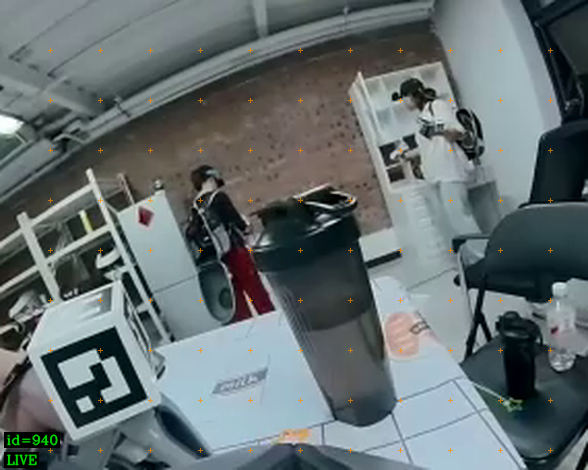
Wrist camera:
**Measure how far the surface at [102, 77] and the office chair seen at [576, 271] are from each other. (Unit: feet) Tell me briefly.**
Around 12 feet.

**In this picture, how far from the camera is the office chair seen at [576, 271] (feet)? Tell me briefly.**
About 2 feet from the camera.

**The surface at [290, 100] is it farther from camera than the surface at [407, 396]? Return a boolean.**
true

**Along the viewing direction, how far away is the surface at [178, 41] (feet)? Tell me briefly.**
Estimated at 9 feet.

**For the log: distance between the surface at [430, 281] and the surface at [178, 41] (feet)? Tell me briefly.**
That's roughly 11 feet.

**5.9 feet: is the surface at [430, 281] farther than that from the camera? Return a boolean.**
true

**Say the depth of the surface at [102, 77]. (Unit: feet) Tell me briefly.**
Depth: 9 feet.

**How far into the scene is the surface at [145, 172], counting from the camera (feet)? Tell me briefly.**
Depth: 11 feet.

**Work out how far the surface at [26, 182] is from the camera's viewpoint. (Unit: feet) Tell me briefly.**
The camera is 10 feet from the surface at [26, 182].

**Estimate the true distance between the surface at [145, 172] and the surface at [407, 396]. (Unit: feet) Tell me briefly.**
Approximately 12 feet.

